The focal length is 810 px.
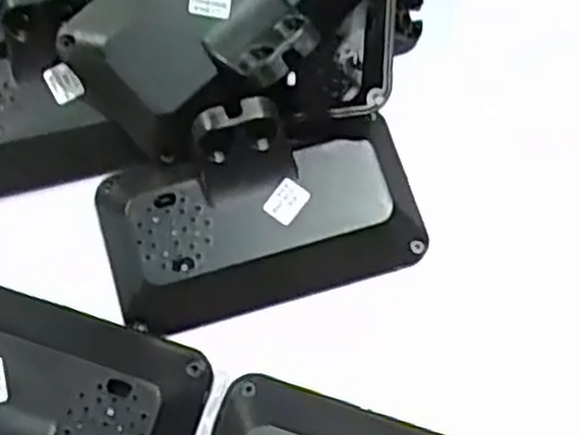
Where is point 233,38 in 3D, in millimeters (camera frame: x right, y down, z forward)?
(-28, -89, 399)

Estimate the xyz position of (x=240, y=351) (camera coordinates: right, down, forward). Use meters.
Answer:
(-0.025, 0.068, 0.412)

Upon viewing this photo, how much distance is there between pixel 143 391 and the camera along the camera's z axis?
36.5 cm

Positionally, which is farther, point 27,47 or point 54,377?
point 27,47

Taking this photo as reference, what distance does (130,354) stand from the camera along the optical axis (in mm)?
369

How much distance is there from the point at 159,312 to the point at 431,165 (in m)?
0.21

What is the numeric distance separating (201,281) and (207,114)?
8.1 centimetres

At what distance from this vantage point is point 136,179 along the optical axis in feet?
1.36

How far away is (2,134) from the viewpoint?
0.42 m

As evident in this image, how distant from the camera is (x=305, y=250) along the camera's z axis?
0.40m

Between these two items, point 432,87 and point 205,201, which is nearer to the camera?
point 205,201

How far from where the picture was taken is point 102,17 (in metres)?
0.40

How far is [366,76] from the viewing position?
418 millimetres

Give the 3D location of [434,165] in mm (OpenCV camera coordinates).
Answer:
(91, -33, 518)

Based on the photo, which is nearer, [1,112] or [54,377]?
[54,377]

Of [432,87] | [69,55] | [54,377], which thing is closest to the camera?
[54,377]

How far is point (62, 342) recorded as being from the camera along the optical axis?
36.8 centimetres

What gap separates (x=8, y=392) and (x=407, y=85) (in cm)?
29.7

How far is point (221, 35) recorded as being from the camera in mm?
400

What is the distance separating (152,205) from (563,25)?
0.912 feet

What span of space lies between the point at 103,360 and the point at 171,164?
4.15 inches

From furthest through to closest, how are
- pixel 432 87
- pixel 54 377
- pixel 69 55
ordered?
pixel 432 87, pixel 69 55, pixel 54 377
